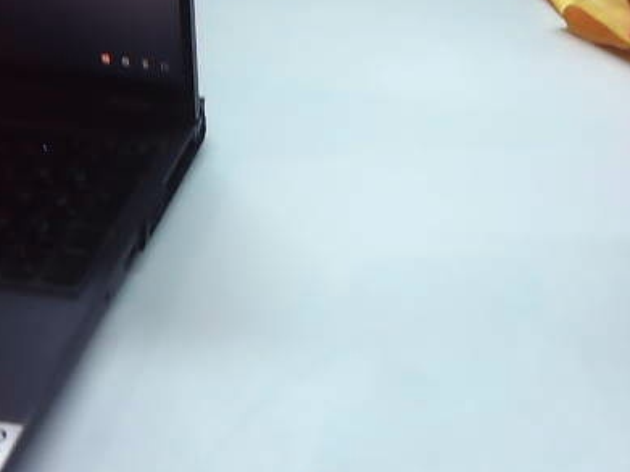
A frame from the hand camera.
Q1. Find the real distance, not the image one, between the spot at (x=493, y=345) and the spot at (x=29, y=94). In cm, please. No need to be exact.
A1. 27 cm

Q2. Find the real distance, not the image one, between the spot at (x=285, y=184) and the spot at (x=542, y=368). In cm, please. No need to be exact.
A2. 16 cm

Q3. Find the real distance, not the image one, between the spot at (x=31, y=47) and the spot at (x=229, y=282). In cm, please. No need to be exact.
A3. 16 cm

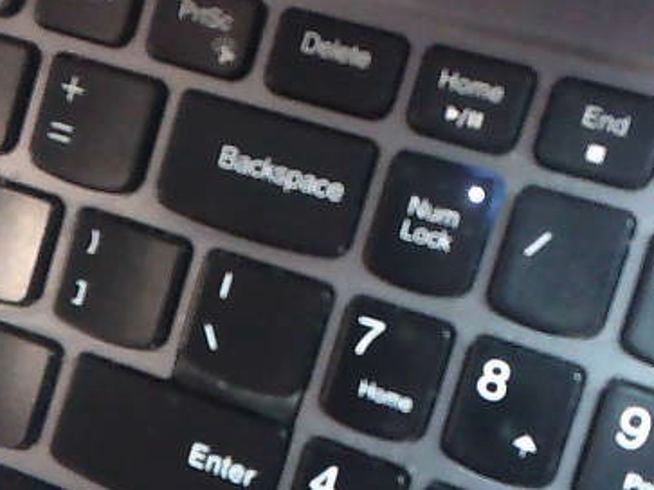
Q4. Find the real distance, not the image one, between the spot at (x=123, y=274) and the spot at (x=137, y=474). In cm, please. No need to be exact.
A4. 3 cm

Q5. Find the real distance, not the image one, between the spot at (x=633, y=108) and the spot at (x=359, y=60). In cm, please. No need to be exact.
A5. 3 cm

Q6. Find the real distance, not the image one, between the spot at (x=69, y=195) and the spot at (x=651, y=150). In cm, please. No need to be exact.
A6. 7 cm

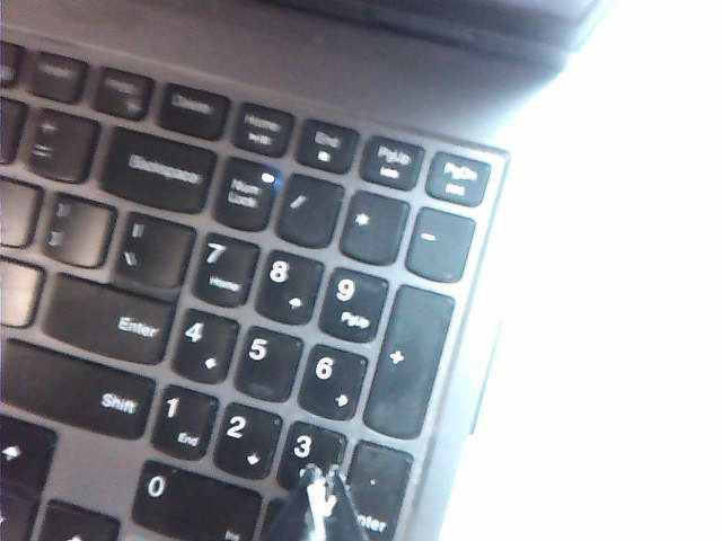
Q7. Find the real distance, not the image one, between the spot at (x=5, y=182) and the spot at (x=410, y=506). In cm, please. No need to be exact.
A7. 12 cm

Q8. Find the real distance, not the image one, between the spot at (x=441, y=490) and the spot at (x=176, y=484). In cm, please. No need to be exact.
A8. 6 cm

Q9. Find the real distance, not the image one, between the spot at (x=261, y=348) and the spot at (x=17, y=365). In cm, please. No need to be exact.
A9. 6 cm

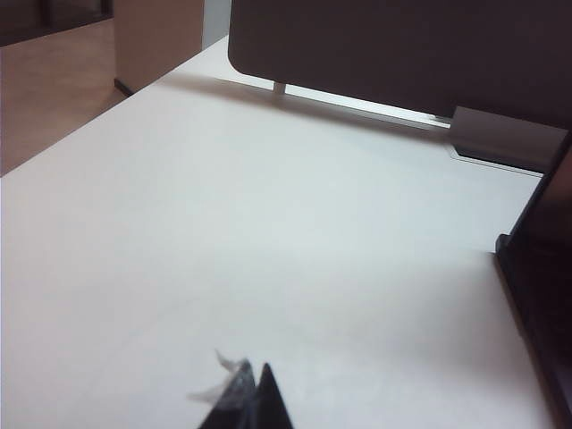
Q10. Find the real distance, not the image one, between the spot at (x=35, y=18) and the spot at (x=33, y=66). In cm, please. No need to be exact.
A10. 62 cm

Q11. Find the real distance, not the image one, between the spot at (x=555, y=56) and the spot at (x=397, y=61). In cm, please. No need to be exact.
A11. 25 cm

Q12. Find the real distance, not the image one, between the spot at (x=387, y=160) and the spot at (x=325, y=129). In cm, please. No need to be exact.
A12. 12 cm

